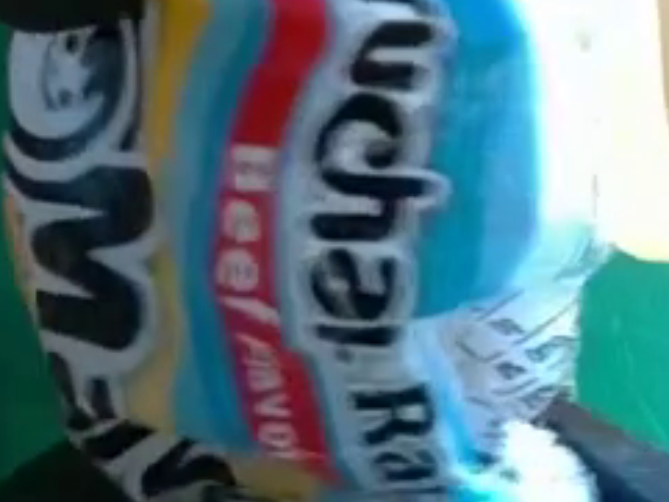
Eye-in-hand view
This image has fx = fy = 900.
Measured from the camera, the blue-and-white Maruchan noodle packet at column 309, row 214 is 63 mm away.
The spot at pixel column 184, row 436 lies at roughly 72 mm from the camera.
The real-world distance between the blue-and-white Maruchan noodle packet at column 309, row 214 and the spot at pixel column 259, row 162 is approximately 5 mm.
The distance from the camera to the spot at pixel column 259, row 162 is 63 mm.
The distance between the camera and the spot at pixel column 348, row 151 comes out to 61 mm.
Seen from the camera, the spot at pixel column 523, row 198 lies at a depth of 63 mm.
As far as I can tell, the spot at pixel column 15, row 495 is 77 mm from the camera.
